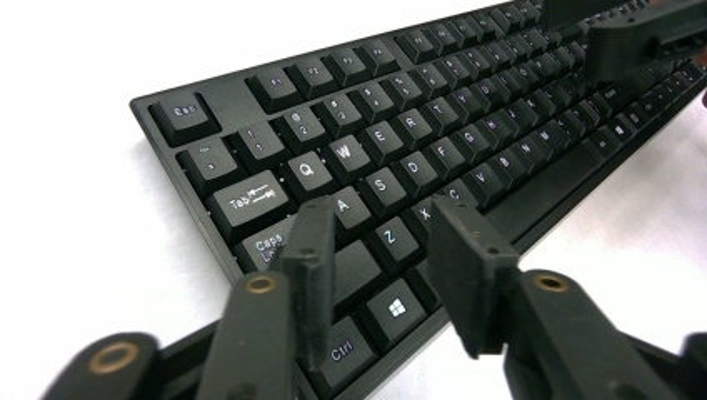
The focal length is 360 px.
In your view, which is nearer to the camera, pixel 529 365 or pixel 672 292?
pixel 529 365

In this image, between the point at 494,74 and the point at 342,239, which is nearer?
the point at 342,239

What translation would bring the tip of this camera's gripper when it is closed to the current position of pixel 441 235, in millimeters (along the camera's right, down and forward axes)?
(12, 1, -23)

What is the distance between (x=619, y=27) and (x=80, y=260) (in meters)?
0.20

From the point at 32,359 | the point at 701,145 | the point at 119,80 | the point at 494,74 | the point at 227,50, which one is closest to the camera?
the point at 32,359

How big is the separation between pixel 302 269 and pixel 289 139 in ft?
0.27

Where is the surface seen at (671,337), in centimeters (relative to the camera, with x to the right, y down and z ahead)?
(15.8, 6.8, 17.8)

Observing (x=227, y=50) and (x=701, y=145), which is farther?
(x=701, y=145)

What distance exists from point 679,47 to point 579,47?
11.5 cm

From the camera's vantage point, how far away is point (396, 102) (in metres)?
0.17

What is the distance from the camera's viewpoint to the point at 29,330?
0.342ft

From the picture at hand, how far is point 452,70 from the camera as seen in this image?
18.7 centimetres

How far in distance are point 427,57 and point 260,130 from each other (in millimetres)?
104

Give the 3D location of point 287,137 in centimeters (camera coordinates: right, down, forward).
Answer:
(-2.6, -2.5, 14.1)

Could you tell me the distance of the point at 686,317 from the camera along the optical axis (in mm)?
188

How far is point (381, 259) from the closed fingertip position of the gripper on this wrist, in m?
0.02

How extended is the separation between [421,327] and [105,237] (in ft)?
0.37

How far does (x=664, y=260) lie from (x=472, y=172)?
0.453ft

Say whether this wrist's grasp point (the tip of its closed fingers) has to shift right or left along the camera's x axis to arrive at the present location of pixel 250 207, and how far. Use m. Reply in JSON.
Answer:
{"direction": "left", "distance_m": 0.044}

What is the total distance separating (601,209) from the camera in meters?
0.21

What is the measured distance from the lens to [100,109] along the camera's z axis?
0.466ft

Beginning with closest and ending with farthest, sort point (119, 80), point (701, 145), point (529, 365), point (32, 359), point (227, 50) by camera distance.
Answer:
point (529, 365), point (32, 359), point (119, 80), point (227, 50), point (701, 145)

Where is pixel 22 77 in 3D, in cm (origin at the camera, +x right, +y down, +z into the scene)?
(-12.7, -4.7, 13.8)

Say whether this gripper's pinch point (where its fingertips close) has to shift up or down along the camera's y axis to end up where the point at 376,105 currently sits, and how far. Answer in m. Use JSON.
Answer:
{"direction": "up", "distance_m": 0.049}

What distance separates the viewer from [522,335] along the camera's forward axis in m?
0.06

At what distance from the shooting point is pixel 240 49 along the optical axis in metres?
0.18

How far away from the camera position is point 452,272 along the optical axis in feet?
0.28
